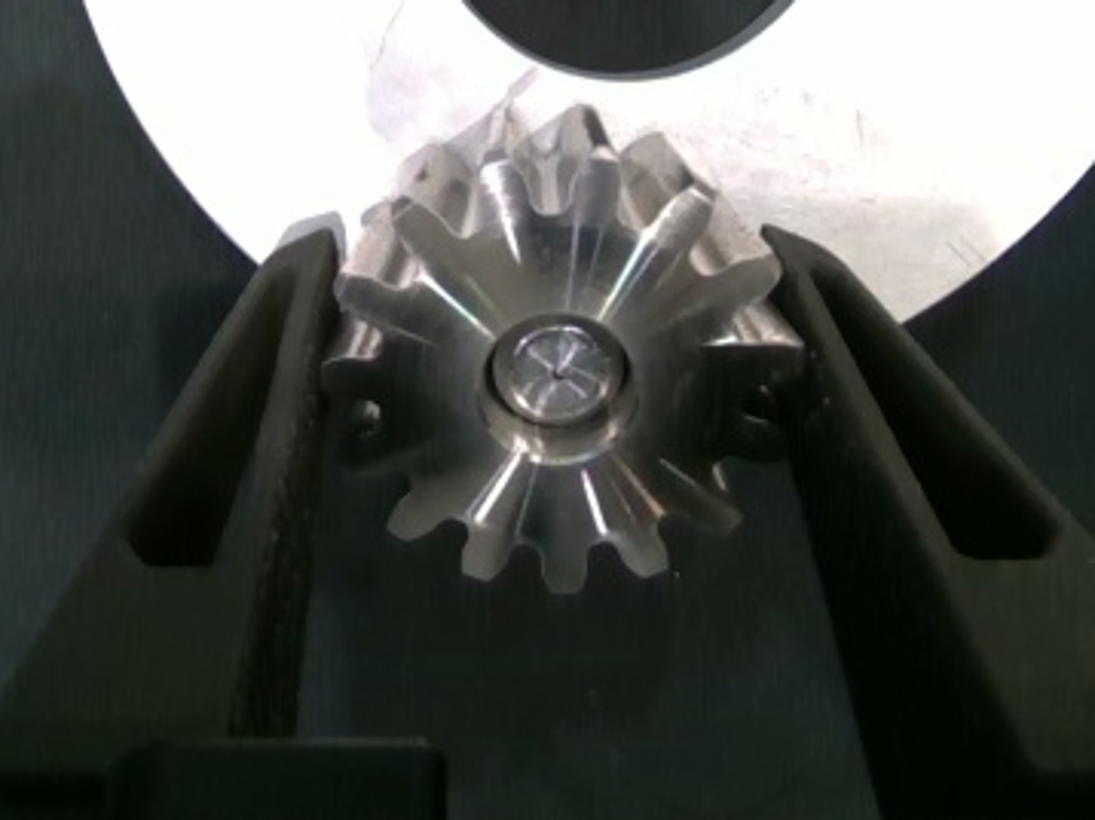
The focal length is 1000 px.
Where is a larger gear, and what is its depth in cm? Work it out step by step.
Location: (552, 383)
Edges: (347, 272), (752, 428)
Size in the image = sqrt((752 - 347)^2 + (428 - 272)^2) = 434 px
Real size: about 4.5 cm
Distance = focal length * real size / size in the image = 1000 * 4.5 / 434 = 10.4 cm
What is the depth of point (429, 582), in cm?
15.7
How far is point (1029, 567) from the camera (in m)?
0.08
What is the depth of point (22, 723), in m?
0.07
